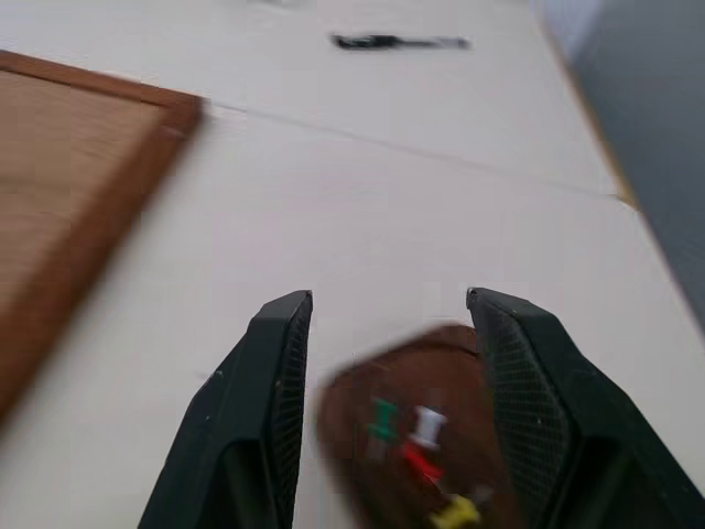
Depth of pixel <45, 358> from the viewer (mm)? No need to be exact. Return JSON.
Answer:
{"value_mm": 157}
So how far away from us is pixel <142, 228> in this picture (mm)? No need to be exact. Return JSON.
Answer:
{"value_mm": 207}
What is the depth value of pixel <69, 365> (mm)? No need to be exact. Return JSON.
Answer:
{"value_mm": 158}
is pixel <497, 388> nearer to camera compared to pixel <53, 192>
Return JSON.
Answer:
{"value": true}
